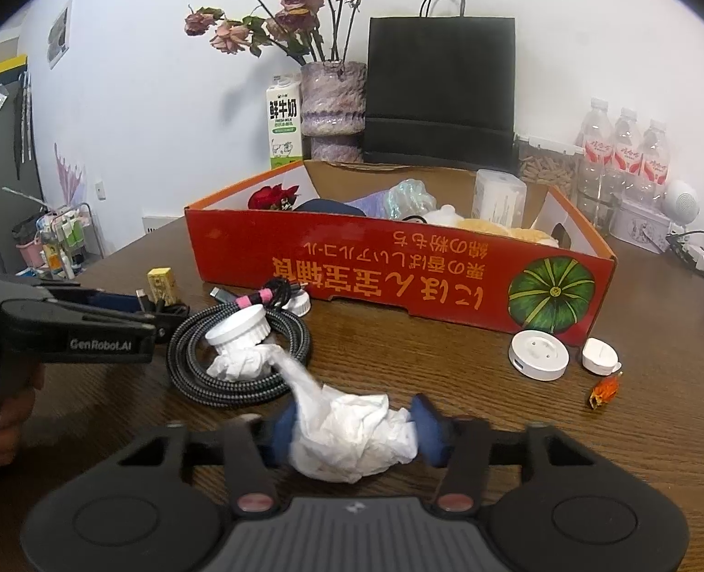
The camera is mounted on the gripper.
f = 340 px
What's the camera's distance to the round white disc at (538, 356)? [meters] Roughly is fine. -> 0.18 m from the camera.
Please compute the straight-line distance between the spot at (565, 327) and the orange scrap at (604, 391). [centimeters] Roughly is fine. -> 6 cm or so.
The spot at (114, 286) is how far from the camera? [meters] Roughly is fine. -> I'd say 0.31 m.
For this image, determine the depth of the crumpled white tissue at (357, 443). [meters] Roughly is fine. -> About 0.11 m.
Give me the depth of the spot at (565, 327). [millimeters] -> The depth is 198 mm.
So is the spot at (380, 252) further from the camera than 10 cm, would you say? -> yes
